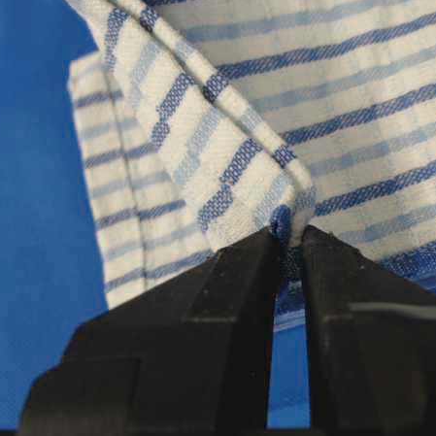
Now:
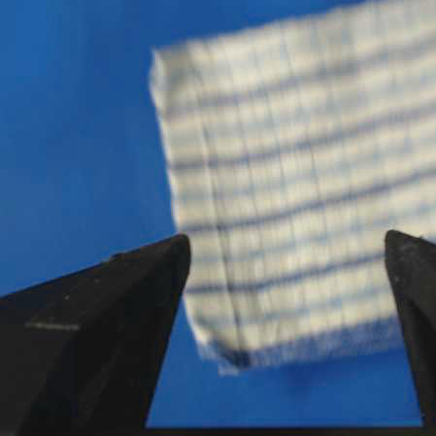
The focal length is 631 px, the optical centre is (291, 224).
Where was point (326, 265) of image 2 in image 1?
hidden
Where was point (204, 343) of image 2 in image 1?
hidden
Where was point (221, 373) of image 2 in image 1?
hidden
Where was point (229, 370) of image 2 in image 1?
hidden
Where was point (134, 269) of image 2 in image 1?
on the gripper
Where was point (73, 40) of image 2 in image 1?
out of view
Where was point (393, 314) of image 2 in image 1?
hidden
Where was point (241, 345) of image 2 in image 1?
hidden
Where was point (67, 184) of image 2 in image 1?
out of view
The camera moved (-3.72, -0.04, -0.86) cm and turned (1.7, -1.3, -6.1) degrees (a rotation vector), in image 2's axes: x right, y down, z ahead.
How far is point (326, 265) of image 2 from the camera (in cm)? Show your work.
Match in image 1: hidden, so can't triangulate
Depth by eye ≈ 24.6 cm
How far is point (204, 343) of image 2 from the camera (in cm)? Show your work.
Match in image 1: hidden, so can't triangulate
Depth by eye ≈ 23.9 cm
